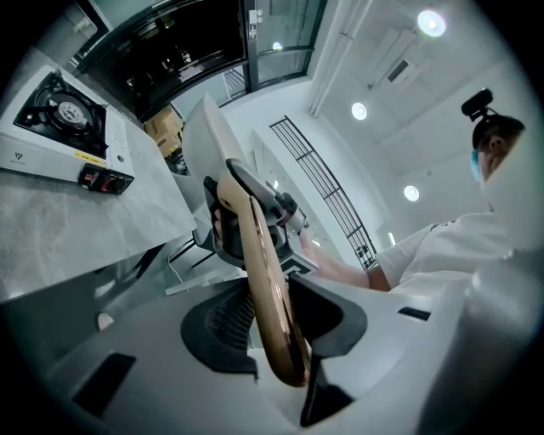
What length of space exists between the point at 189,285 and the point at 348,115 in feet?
16.591

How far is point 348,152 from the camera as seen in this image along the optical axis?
3.700 meters

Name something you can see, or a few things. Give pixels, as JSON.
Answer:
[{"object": "pan", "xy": [209, 140]}]

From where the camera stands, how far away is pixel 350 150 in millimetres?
3696

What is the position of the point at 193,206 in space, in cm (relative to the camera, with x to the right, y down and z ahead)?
(-51.4, -6.4, 76.5)

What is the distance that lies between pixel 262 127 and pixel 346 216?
3.835 m

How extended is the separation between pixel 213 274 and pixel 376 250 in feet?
16.521

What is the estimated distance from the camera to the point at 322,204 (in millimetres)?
3752

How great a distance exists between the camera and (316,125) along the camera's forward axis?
3694mm

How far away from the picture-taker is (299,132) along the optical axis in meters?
3.632

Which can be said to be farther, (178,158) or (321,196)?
(321,196)

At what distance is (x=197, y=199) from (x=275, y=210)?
2.627ft

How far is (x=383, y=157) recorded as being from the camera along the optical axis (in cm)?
292.4

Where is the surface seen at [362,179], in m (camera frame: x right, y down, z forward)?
(3.034, -1.214, 3.706)

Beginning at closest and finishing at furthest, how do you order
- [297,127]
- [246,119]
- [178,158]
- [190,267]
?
[190,267], [178,158], [246,119], [297,127]

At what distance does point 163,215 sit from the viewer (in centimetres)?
38.5

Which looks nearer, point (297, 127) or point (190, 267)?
point (190, 267)

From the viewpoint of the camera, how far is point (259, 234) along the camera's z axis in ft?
0.353
